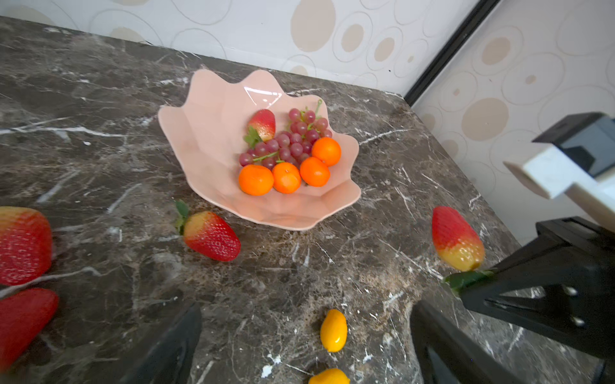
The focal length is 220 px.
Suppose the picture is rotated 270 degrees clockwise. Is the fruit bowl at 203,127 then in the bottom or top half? bottom
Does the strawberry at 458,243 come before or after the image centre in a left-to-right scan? after
